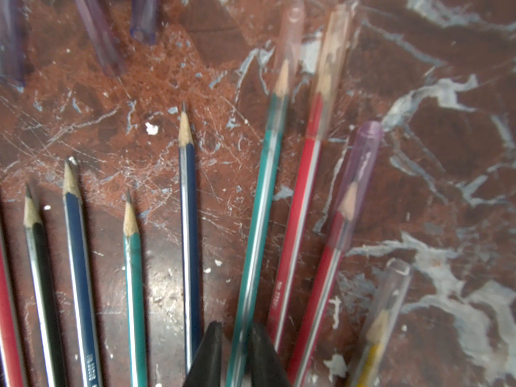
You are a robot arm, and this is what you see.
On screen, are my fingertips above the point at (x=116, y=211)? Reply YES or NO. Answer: NO.
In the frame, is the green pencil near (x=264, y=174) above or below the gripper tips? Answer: The green pencil near (x=264, y=174) appears above the gripper tips in the frame.
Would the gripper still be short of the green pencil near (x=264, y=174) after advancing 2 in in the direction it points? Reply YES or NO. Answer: NO
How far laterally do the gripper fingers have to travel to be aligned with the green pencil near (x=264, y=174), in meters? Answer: Measured left/right from the fingertips, the green pencil near (x=264, y=174) sits 0.011 m to the right.
